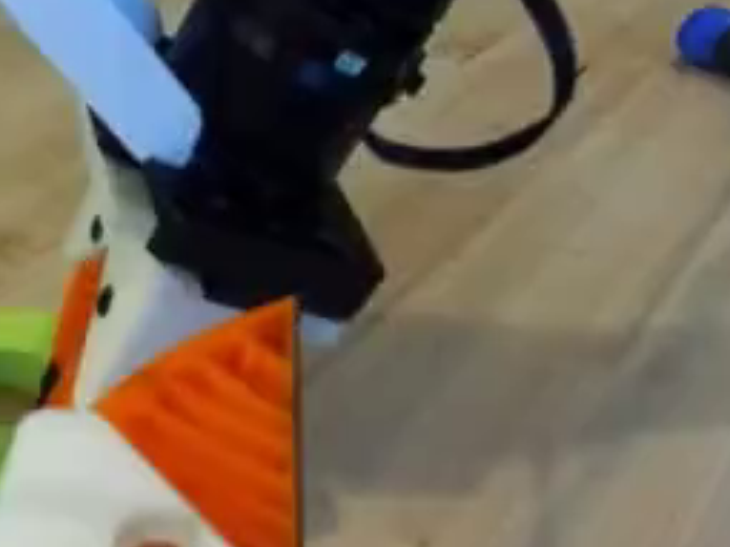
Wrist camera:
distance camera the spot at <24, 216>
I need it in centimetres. The depth is 47 cm.
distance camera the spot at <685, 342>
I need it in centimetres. The depth is 46 cm.
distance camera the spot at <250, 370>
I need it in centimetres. The depth is 16 cm.
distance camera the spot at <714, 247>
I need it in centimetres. The depth is 52 cm.
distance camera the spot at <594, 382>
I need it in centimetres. The depth is 43 cm.
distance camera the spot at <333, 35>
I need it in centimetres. The depth is 25 cm.
